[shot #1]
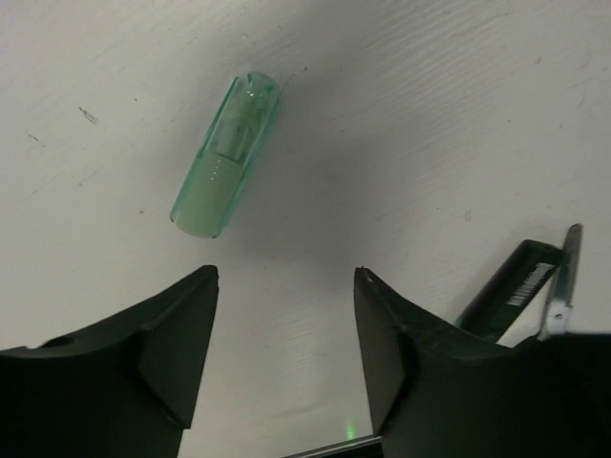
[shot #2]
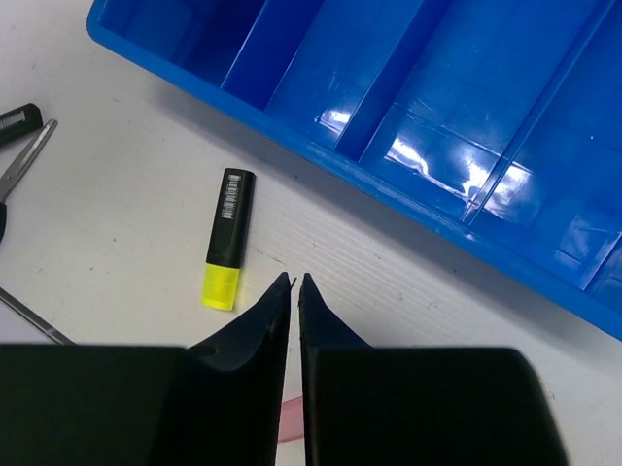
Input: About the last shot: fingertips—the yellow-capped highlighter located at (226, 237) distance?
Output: It's 5.5 inches.
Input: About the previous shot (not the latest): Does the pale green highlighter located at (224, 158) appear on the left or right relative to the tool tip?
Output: For the pale green highlighter located at (224, 158), it's left.
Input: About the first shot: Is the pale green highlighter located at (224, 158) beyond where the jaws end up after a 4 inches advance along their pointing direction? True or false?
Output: False.
